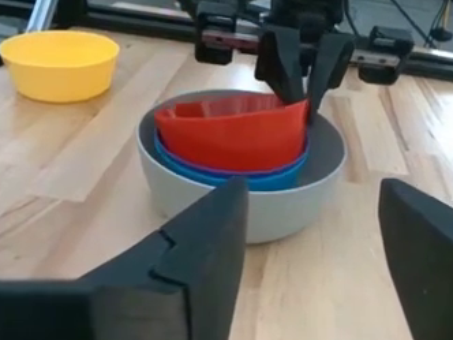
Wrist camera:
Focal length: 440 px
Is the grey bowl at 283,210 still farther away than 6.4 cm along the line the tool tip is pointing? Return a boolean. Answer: True
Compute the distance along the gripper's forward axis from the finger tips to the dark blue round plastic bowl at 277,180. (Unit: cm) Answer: 16.0 cm
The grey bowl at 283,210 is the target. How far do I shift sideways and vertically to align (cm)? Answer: 1.0 cm to the left, then 10.1 cm down
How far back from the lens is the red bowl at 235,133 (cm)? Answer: 28.0 cm
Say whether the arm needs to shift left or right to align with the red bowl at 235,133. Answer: Left
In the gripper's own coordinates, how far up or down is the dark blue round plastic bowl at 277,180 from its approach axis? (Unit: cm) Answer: 8.4 cm down
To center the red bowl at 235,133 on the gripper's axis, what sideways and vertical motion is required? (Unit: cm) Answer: 4.0 cm to the left, then 5.2 cm down
